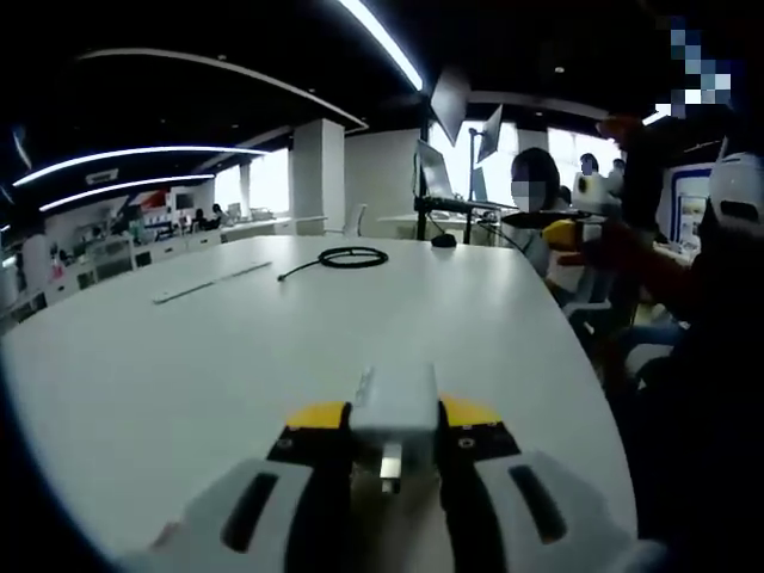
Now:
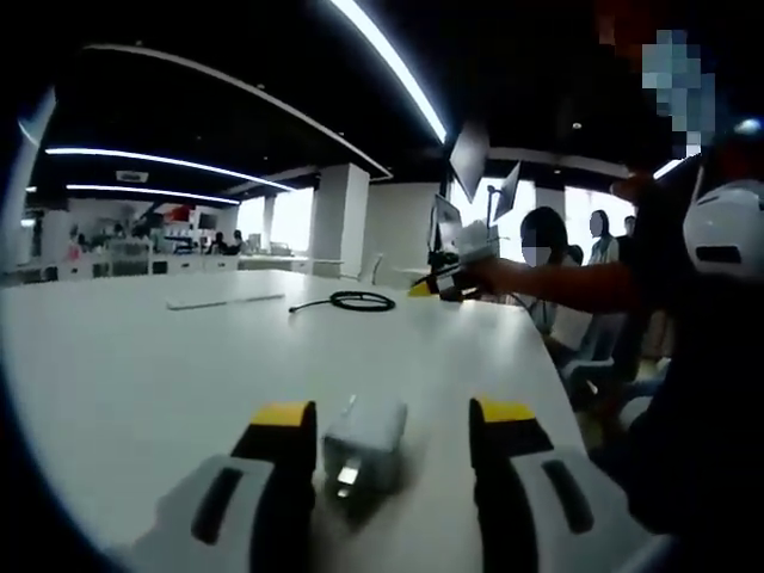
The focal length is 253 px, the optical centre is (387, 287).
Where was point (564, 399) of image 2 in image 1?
[577, 346]
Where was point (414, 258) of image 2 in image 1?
[399, 204]
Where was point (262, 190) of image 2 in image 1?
[235, 159]
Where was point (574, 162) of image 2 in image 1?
[556, 105]
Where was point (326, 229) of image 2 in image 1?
[306, 187]
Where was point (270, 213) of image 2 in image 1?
[246, 179]
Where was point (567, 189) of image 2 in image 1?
[550, 130]
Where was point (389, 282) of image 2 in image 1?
[376, 231]
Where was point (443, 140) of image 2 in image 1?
[419, 87]
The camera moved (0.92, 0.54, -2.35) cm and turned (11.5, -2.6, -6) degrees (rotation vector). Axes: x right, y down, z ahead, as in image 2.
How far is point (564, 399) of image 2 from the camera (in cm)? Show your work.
In image 1: (577, 346)
Lens distortion: too large to triangulate
Depth: about 18.6 cm
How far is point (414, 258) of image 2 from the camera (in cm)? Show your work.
In image 1: (399, 204)
Lens distortion: small
Corrected for the turn = (399, 204) rotated by (-11.5, 2.6, 6) degrees = (415, 259)
Disparity in x = 415 - 414 = 1 px, too small to triangulate
Depth: about 532.7 cm
